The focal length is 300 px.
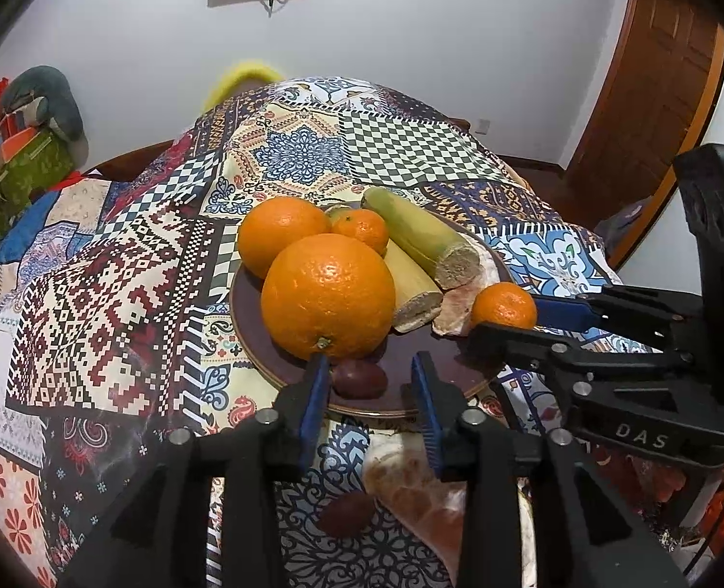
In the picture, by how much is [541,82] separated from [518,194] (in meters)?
1.650

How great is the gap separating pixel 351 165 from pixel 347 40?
3.562ft

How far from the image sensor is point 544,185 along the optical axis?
1.658m

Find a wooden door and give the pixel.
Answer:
(661, 94)

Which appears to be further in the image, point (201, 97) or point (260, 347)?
point (201, 97)

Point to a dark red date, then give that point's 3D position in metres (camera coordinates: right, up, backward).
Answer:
(359, 378), at (-0.001, -0.040, -0.136)

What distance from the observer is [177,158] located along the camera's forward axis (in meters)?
0.360

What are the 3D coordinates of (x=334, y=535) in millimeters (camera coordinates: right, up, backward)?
(-14, -112, -104)

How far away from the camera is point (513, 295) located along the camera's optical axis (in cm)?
13.9

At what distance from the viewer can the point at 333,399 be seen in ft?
0.450

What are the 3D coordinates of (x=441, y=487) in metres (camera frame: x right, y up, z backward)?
(0.035, -0.088, -0.111)

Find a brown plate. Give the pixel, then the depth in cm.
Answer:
[255, 340], 15.6 cm

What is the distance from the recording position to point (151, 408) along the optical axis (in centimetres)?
12.3

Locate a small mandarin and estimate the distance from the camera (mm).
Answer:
(362,229), 163 mm

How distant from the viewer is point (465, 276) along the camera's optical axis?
0.181 m

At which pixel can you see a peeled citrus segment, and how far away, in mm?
(455, 302), 180 mm

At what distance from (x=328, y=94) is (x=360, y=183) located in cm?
23.9

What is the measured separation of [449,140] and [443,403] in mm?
468

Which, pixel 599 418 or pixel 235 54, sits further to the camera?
pixel 235 54

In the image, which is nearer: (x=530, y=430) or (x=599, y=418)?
(x=599, y=418)

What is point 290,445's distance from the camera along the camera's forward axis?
2.86 inches

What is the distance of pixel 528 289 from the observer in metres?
0.214
